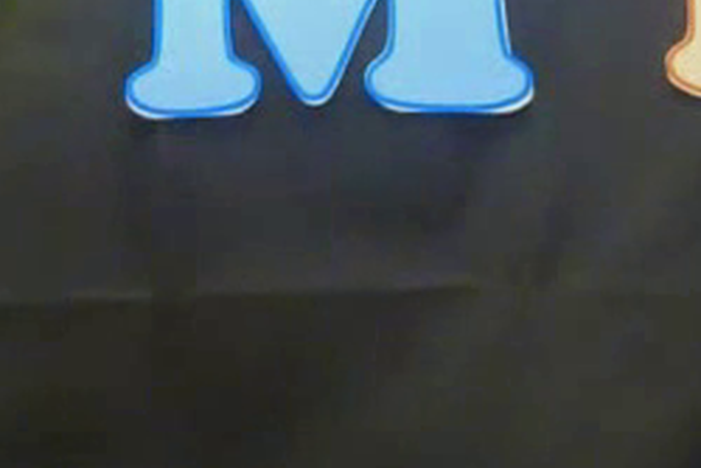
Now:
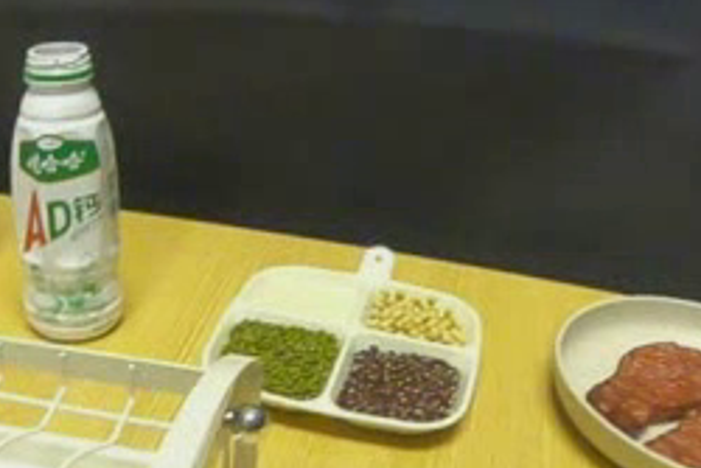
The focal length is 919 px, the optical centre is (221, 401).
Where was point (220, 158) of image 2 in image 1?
[63, 432]
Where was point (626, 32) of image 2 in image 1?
[404, 274]
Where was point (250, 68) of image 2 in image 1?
[79, 346]
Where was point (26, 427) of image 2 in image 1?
out of view
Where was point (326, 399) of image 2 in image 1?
out of view
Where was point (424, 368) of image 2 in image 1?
out of view
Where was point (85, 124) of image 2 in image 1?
out of view
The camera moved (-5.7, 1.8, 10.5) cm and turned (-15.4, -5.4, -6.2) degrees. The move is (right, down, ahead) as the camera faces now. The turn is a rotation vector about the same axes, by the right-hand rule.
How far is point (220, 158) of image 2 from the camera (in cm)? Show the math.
Same point in image 1: (63, 432)
Lens distortion: too large to triangulate
Depth by eye ≈ 75.5 cm
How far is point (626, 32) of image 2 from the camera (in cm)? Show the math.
Same point in image 1: (404, 274)
Lens distortion: too large to triangulate
Depth by eye ≈ 61.6 cm
